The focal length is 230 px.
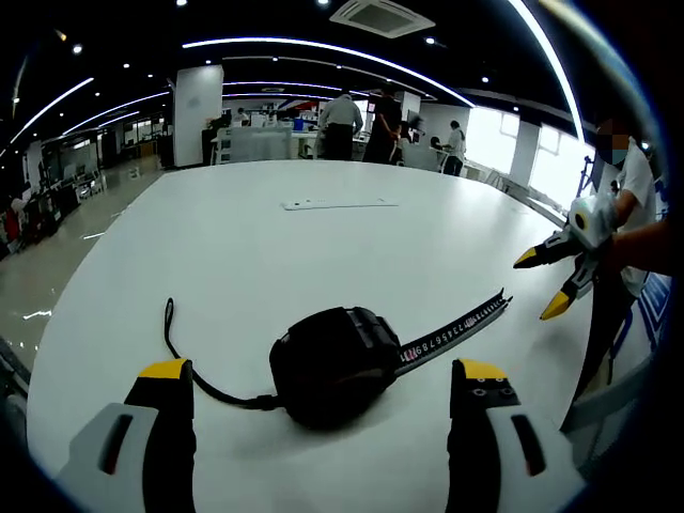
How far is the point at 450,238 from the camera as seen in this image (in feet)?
1.44

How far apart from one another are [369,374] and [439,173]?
152.3cm

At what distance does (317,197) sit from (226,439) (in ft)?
1.71

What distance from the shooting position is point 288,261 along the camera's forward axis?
0.31 m

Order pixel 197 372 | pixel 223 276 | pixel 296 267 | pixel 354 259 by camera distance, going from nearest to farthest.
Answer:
pixel 197 372, pixel 223 276, pixel 296 267, pixel 354 259

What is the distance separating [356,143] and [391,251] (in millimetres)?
3167

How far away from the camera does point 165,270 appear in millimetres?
255

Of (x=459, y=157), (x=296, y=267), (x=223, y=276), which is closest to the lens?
(x=223, y=276)

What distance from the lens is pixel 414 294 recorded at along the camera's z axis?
278mm

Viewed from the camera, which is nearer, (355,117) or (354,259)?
(354,259)

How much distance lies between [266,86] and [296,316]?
22.942 feet

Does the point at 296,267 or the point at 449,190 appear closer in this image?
the point at 296,267

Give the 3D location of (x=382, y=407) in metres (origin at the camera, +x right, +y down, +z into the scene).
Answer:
(0.040, 0.121, 0.154)

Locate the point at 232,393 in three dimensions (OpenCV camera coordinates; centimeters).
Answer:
(-8.2, 10.9, 14.7)

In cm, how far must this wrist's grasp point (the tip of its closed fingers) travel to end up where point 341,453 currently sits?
8.2

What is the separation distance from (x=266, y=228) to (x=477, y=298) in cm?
36.3

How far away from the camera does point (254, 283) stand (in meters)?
0.26

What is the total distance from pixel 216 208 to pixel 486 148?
21.230ft

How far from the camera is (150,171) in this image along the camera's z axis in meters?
3.51

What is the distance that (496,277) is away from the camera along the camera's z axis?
33.5 cm

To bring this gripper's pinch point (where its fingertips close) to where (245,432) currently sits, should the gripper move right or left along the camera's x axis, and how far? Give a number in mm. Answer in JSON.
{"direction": "left", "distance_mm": 69}

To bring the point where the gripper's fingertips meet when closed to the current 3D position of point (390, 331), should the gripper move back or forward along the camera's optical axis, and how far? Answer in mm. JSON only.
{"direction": "forward", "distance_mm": 20}

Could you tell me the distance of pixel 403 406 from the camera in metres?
0.15

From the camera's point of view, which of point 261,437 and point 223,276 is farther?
point 223,276

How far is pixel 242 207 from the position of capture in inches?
17.67

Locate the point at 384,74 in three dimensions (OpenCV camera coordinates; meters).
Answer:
(1.300, -4.730, 4.180)

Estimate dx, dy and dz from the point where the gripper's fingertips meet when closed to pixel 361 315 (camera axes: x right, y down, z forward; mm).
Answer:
(14, -25, 17)
